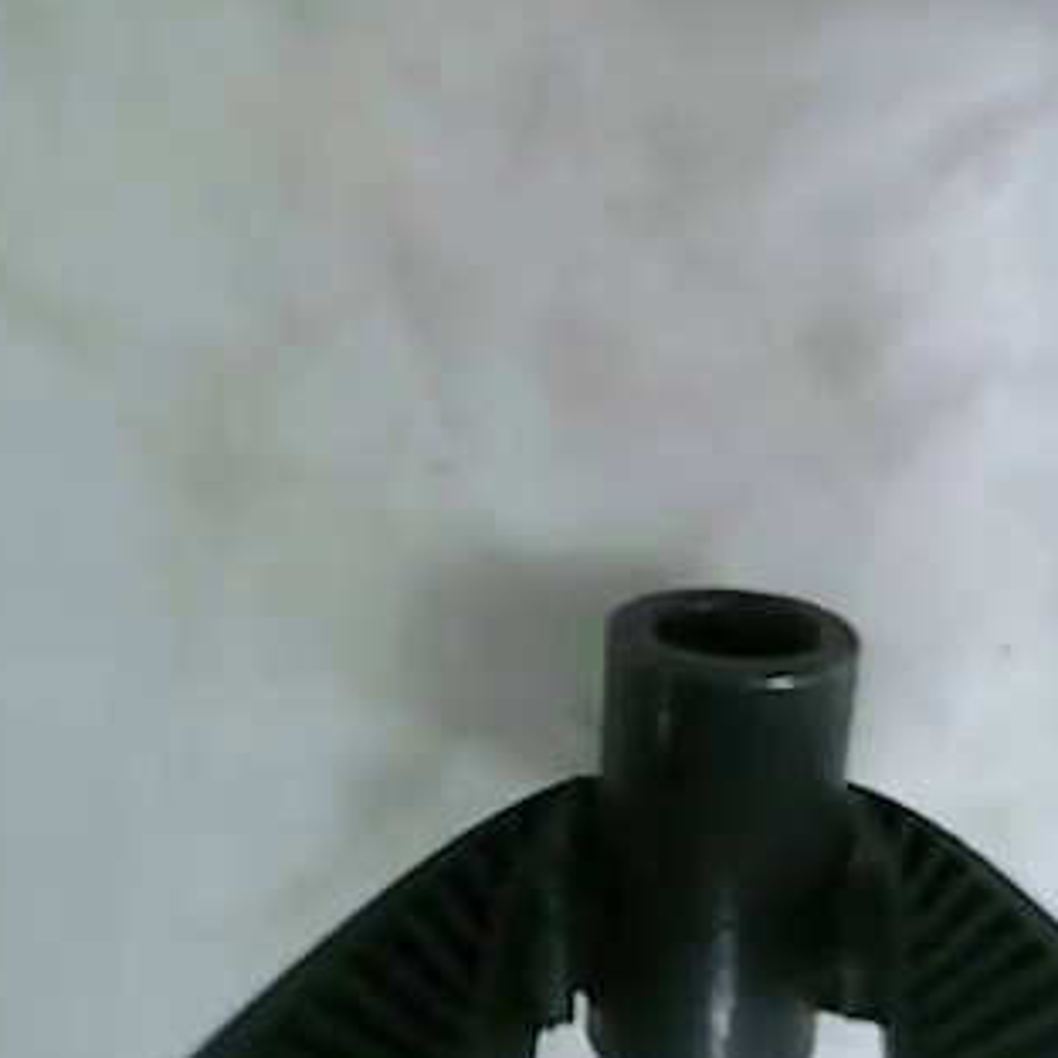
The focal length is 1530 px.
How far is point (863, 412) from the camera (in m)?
0.123
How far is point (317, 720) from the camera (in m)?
0.128
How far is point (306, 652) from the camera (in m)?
0.126
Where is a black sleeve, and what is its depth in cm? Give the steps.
Location: (720, 825)
Edges: (605, 838), (845, 854)
Size in pixels = √((845 - 605)² + (854 - 838)²) = 241 px
Real size ≈ 1.8 cm
Depth = focal length · real size / size in pixels = 1530 · 1.8 / 241 = 11.4 cm
